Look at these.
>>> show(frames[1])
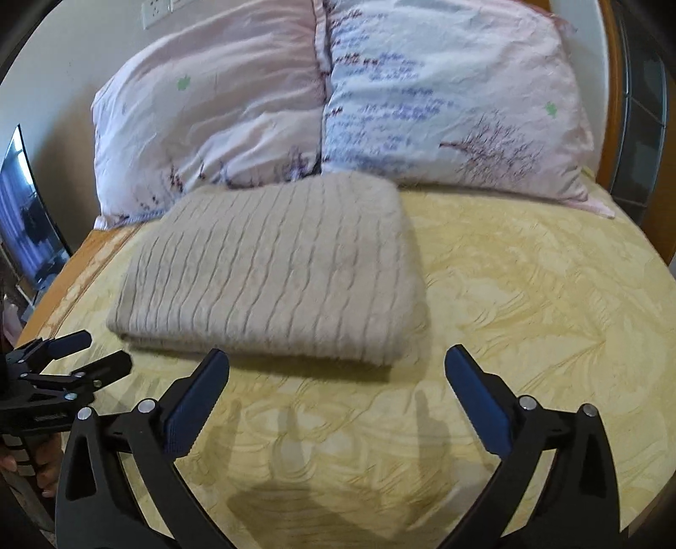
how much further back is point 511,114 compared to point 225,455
10.2 centimetres behind.

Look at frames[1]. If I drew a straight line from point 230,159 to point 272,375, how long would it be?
29.9 centimetres

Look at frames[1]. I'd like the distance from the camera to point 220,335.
Close to 13.8 centimetres.

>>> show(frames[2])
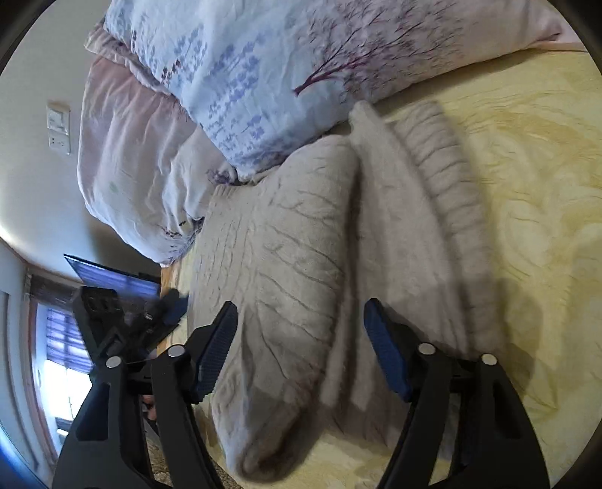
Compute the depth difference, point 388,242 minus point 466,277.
It's 3.4 centimetres deeper.

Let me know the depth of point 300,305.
That's 11.7 centimetres.

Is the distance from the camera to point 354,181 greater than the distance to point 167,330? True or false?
False

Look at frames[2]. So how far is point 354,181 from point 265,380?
About 12.6 centimetres, straight-line.

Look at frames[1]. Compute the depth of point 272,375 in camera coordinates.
It's 15.1 centimetres away.

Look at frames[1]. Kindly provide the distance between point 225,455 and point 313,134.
Best guess: 36.2 centimetres.

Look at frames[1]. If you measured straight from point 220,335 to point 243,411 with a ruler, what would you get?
About 4.7 centimetres apart.

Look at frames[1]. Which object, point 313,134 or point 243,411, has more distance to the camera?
Looks like point 313,134.

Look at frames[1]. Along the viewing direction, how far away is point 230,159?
31.7 centimetres, roughly.

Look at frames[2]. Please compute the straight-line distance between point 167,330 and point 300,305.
That's roughly 22.8 centimetres.

